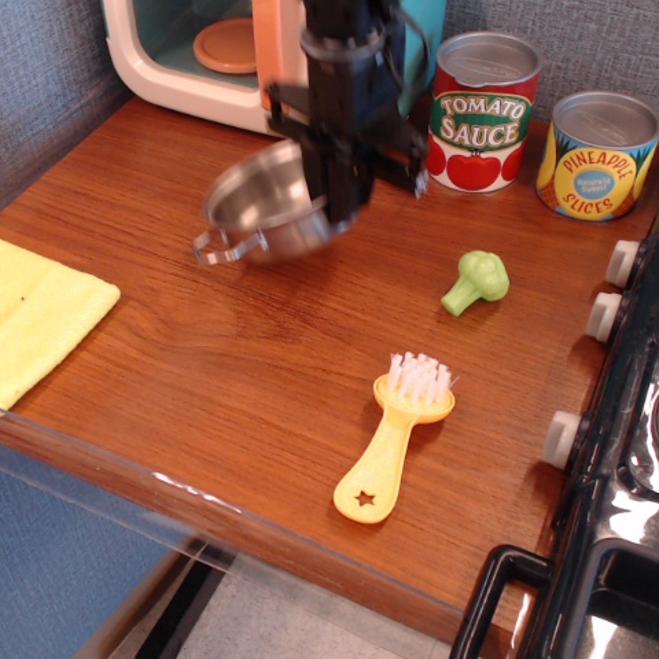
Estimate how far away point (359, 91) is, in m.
0.404
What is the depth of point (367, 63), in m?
0.398
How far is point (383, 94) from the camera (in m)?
0.424
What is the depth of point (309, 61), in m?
0.405
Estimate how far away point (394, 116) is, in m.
0.426
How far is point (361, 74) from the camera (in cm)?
39.9
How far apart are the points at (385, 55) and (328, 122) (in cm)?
4.3
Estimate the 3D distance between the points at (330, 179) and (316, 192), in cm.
1.1
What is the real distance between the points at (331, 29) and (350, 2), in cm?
1.8
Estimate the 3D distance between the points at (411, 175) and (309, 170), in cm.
6.1
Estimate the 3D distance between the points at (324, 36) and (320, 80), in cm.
2.5
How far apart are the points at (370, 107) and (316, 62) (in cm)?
3.6
